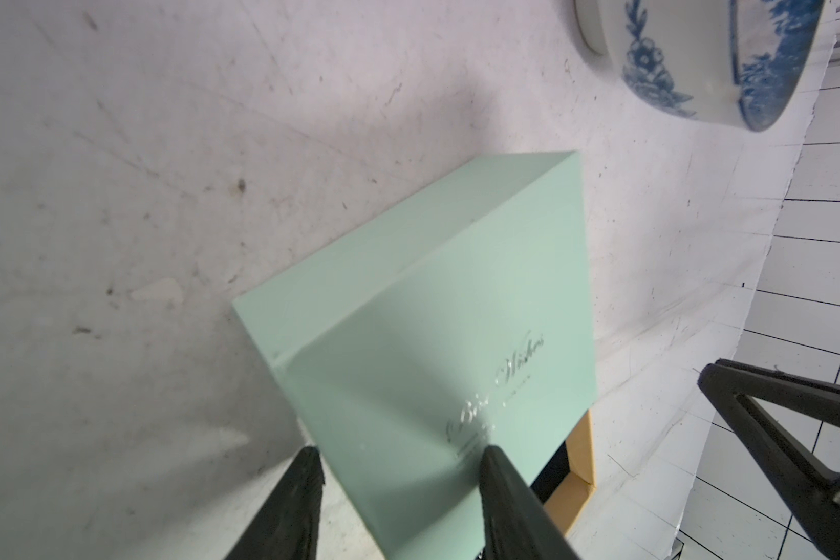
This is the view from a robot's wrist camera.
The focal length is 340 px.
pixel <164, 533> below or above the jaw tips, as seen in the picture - below
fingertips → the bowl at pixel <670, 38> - 13.8 centimetres
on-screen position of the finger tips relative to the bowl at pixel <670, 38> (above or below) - below
